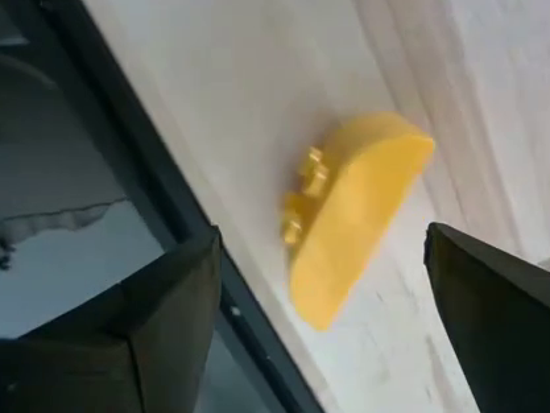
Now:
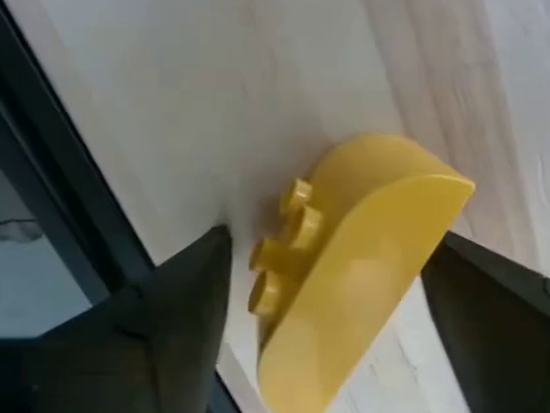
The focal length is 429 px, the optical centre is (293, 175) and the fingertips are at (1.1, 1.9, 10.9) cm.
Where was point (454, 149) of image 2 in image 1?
[434, 120]
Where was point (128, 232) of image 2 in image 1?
[188, 193]
